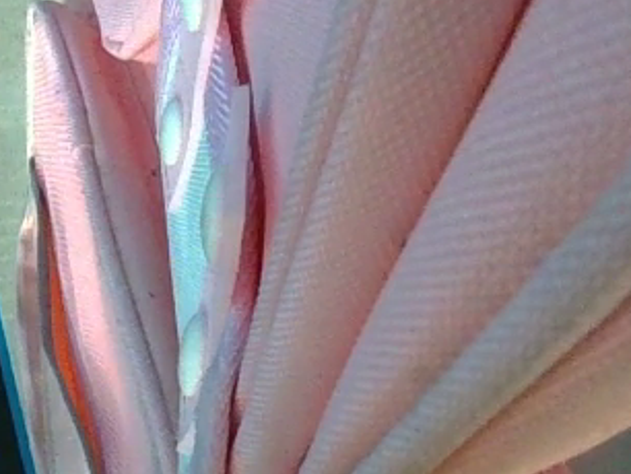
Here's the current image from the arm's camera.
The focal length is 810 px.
please estimate depth for the spot at (508, 314)
(in inches)
Answer:
2.5 inches
Is the spot at (355, 376) out past 2 inches from the camera? Reply YES or NO.
Answer:
YES
Camera distance of the spot at (526, 190) (inches)?
Answer:
2.5 inches
Out of the spot at (304, 349) and the spot at (541, 165), which one is the farther away?
Answer:
the spot at (304, 349)
What's the range from the camera to the spot at (384, 339) (inches)?
Answer:
2.9 inches
I want to know how far the spot at (343, 297) is from the camera. (in inches)
Answer:
3.2 inches
